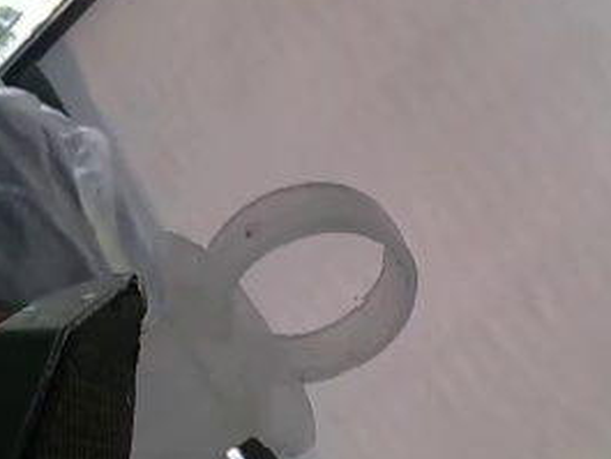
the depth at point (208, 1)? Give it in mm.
952
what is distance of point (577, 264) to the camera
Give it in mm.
746
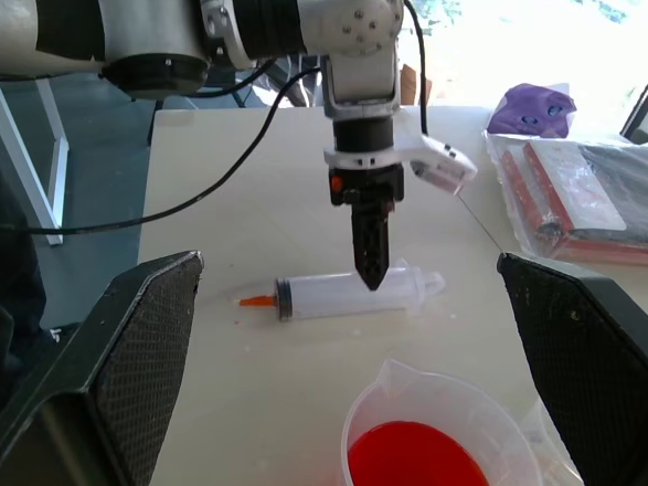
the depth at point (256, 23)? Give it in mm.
248
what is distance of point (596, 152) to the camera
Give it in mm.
541
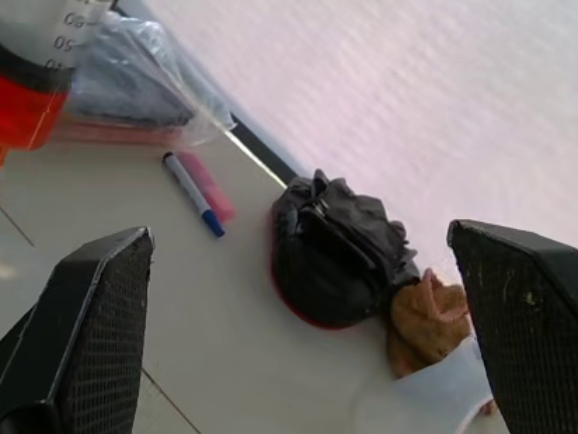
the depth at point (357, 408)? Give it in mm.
501
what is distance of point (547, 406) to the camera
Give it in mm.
75
